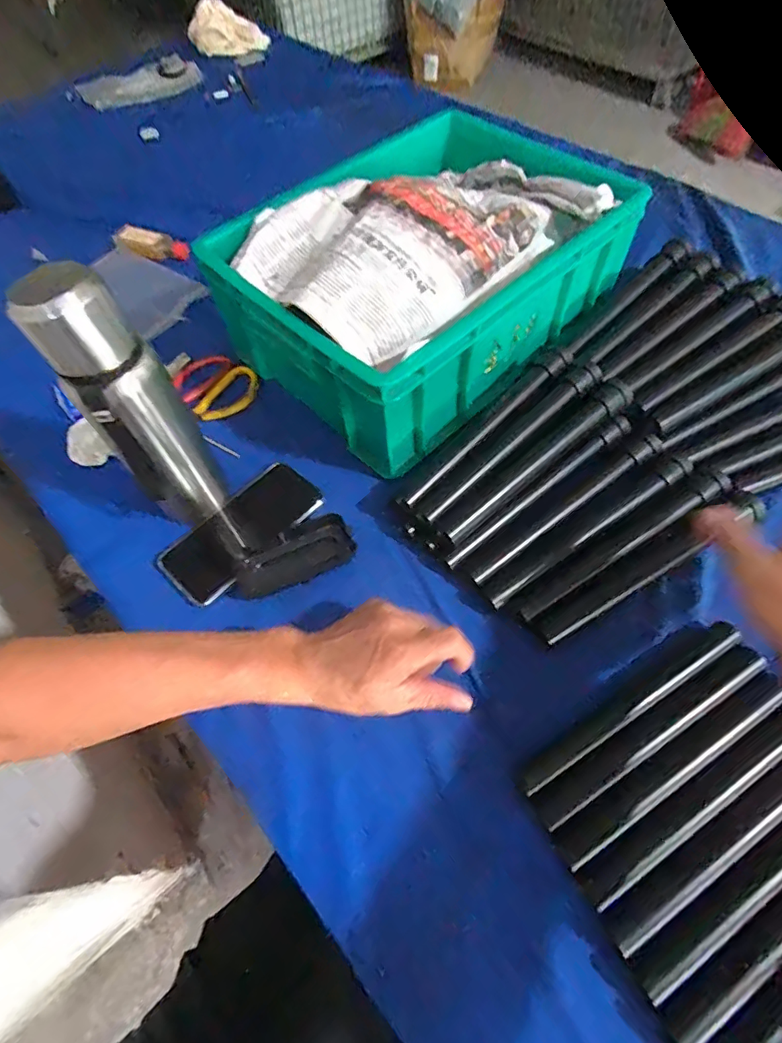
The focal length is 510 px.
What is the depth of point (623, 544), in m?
0.455
